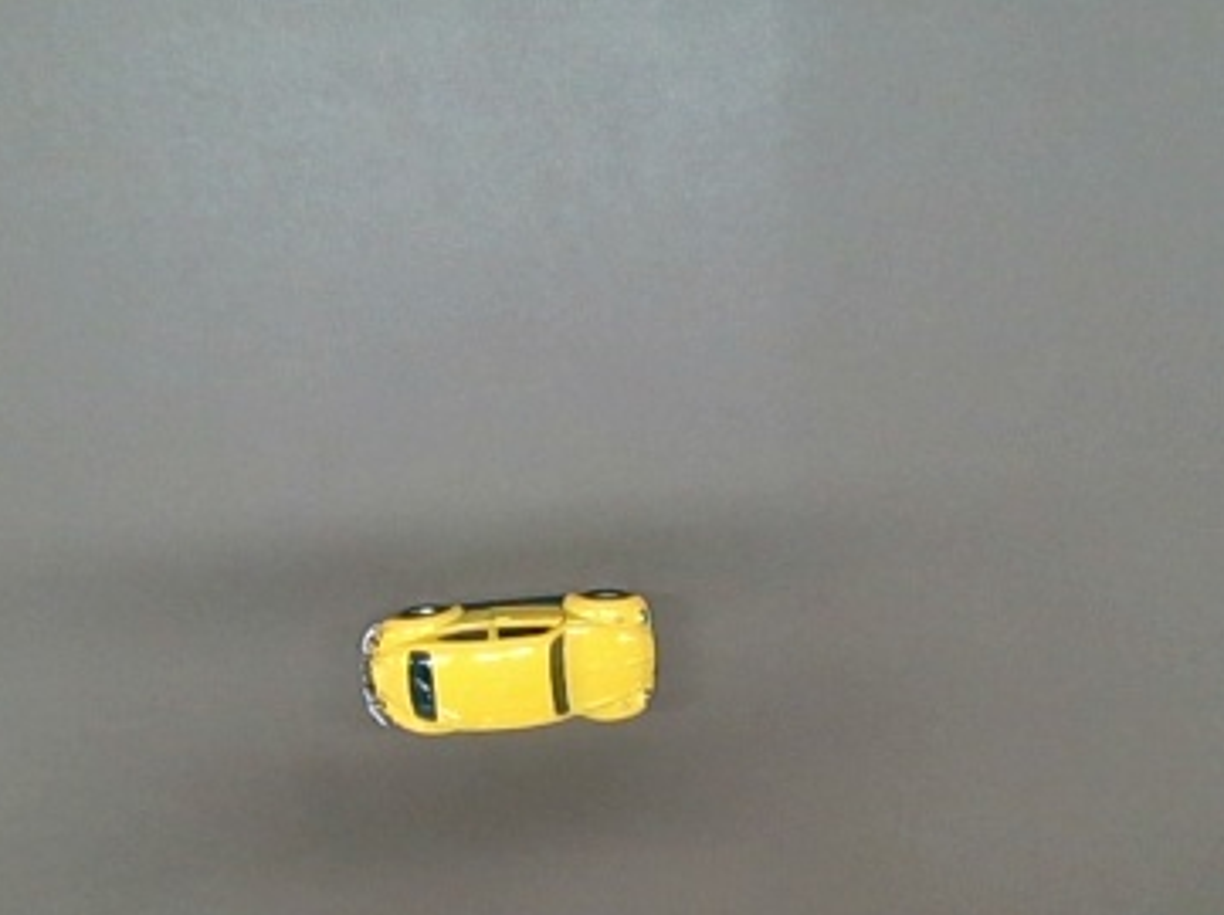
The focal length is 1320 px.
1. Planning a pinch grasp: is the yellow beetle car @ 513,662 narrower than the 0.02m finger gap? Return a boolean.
False
